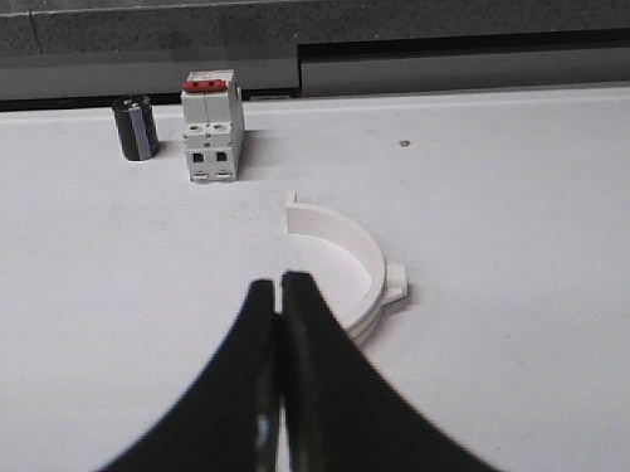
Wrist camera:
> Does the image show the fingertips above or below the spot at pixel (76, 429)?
In the image, the fingertips are above the spot at pixel (76, 429).
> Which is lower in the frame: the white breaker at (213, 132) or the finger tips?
In the frame, the finger tips appear lower than the white breaker at (213, 132).
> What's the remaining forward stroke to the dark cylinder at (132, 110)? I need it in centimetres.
Looks like 36.5 centimetres.
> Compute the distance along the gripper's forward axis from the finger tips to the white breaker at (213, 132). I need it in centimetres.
Something like 32.7 centimetres.
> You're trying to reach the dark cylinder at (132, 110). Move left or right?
Left, I think.
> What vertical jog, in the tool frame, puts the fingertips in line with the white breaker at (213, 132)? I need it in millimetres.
Move the gripper 71 millimetres down.
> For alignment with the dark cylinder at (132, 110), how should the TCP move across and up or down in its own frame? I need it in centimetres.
You'd move 11.7 centimetres to the left and 6.5 centimetres down.
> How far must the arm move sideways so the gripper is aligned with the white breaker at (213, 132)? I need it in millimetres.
From here, 50 millimetres to the left.
